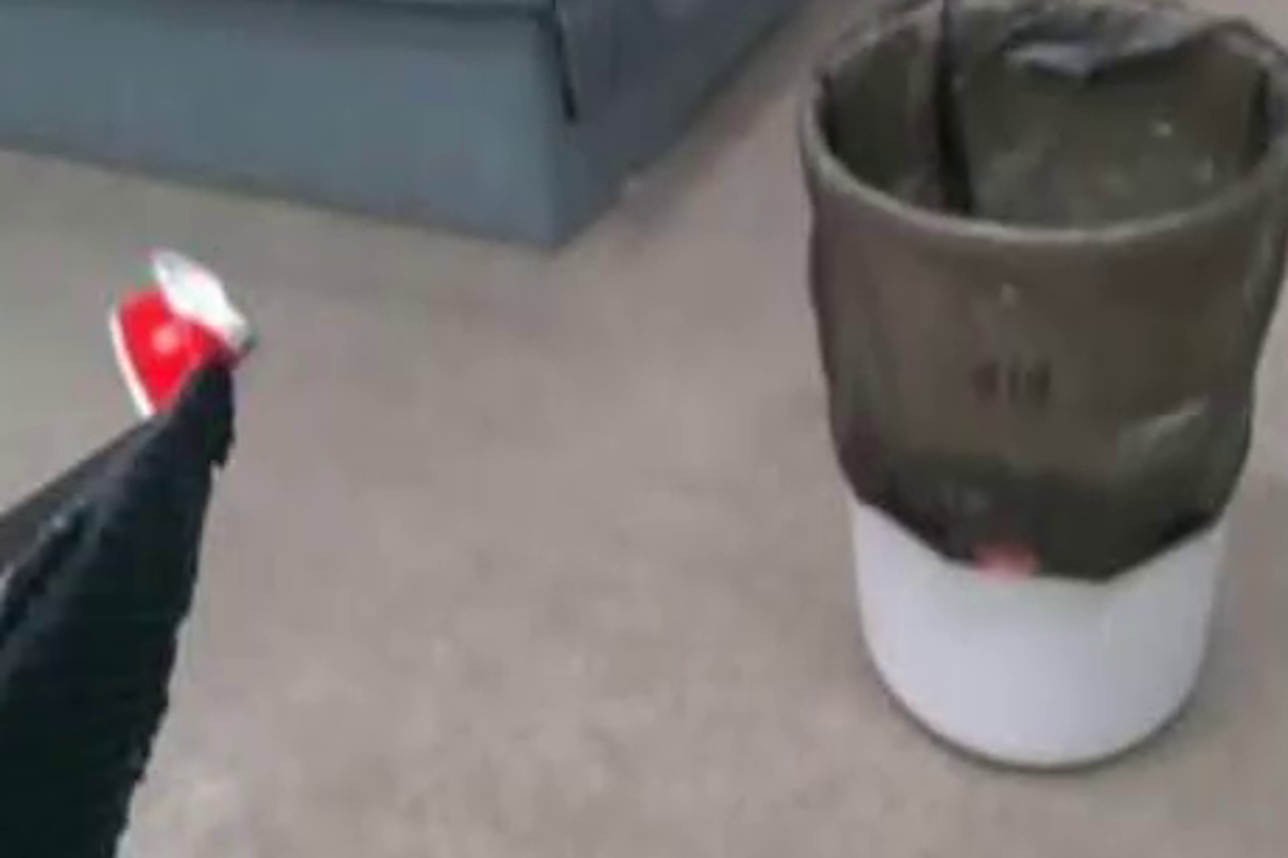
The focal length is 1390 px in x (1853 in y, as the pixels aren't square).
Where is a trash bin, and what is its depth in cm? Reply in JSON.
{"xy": [1053, 169], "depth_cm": 83.1}
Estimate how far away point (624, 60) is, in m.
1.204
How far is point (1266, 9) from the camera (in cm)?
149.9
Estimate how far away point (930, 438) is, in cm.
70.0
